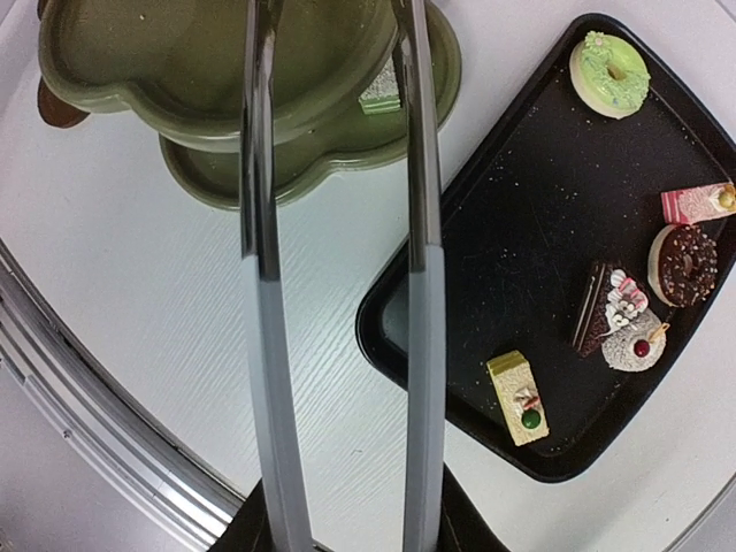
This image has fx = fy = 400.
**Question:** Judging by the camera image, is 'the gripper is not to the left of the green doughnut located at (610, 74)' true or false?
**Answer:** false

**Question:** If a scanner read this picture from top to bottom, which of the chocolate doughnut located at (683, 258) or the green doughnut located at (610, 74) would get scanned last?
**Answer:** the chocolate doughnut

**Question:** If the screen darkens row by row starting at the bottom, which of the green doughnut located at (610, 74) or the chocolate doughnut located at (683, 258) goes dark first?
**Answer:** the chocolate doughnut

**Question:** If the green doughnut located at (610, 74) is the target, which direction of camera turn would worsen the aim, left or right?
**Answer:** left

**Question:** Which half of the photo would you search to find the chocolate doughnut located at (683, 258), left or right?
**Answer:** right

